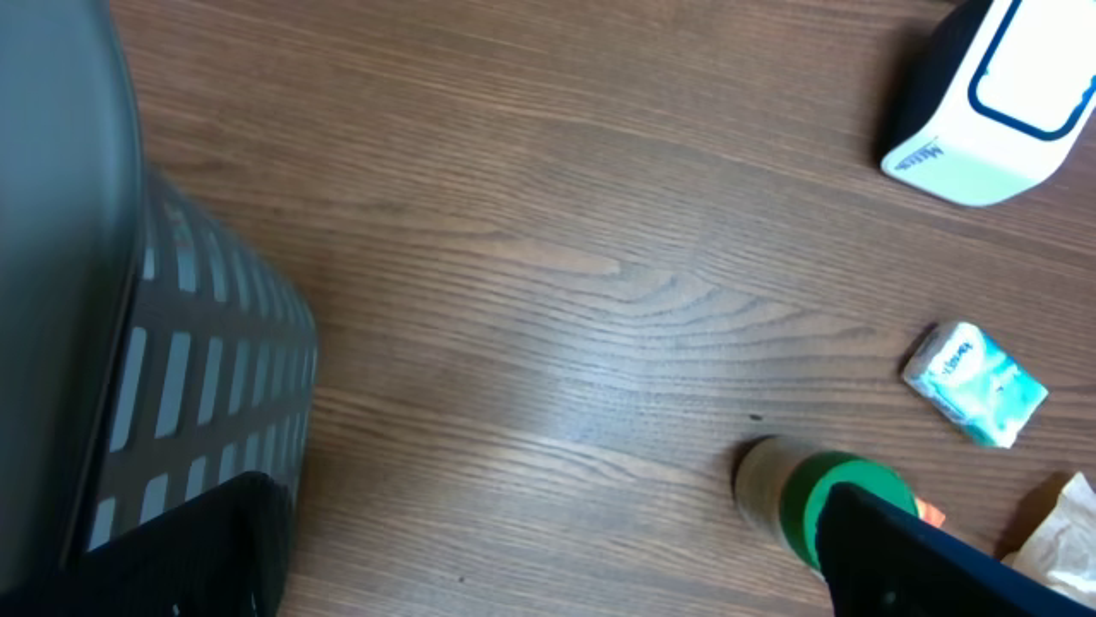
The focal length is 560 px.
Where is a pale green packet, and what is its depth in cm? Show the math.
Pixel: (961, 371)
Edges: (947, 417), (1003, 352)
Size in pixels = sqrt((1003 - 947)**2 + (417 - 352)**2) = 86 px
Real size ~ 5.6 cm
Depth = focal length * real size / size in pixels = 560 * 5.6 / 86 = 36.5 cm
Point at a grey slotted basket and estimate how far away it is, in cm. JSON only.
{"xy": [208, 422], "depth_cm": 17.1}
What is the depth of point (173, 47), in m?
0.353
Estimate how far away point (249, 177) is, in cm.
35.1
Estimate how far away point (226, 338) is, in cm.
18.2
